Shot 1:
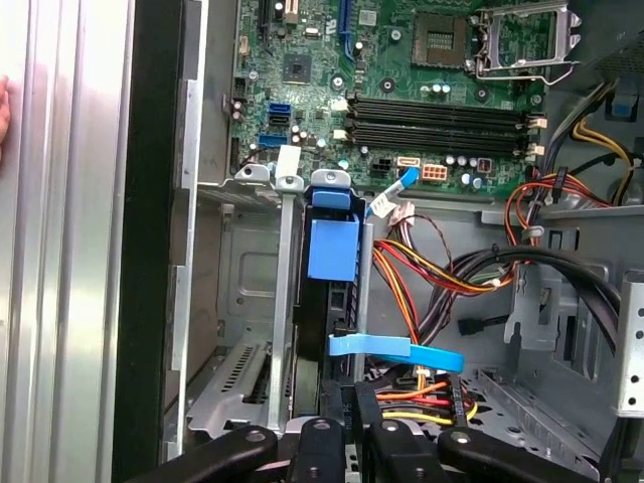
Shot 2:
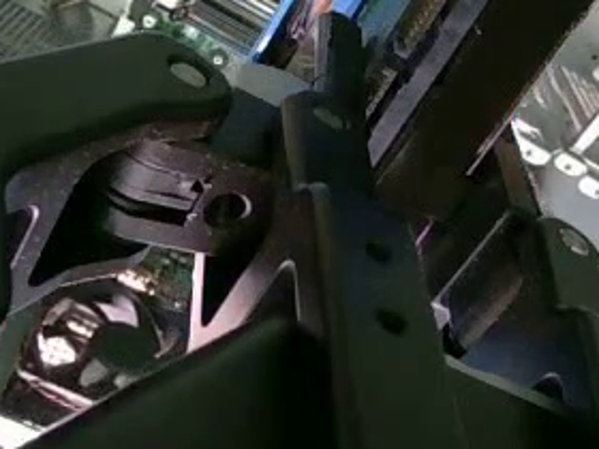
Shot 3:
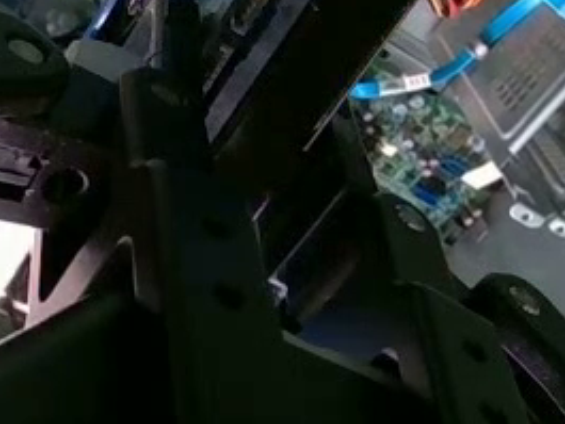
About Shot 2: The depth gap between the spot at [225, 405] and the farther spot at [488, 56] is 4.7 cm.
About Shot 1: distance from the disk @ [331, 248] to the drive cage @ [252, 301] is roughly 17.5 cm
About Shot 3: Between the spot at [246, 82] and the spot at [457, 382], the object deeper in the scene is the spot at [246, 82].
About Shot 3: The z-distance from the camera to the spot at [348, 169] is 13.5 cm.
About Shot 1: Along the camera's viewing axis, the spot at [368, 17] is 31.2 cm out.
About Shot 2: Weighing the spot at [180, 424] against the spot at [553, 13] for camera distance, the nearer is the spot at [180, 424].
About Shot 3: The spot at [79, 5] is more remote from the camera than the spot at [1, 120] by 36.0 cm.
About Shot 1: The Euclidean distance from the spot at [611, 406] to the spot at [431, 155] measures 20.4 cm.
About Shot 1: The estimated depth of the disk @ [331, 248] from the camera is 17.6 cm.
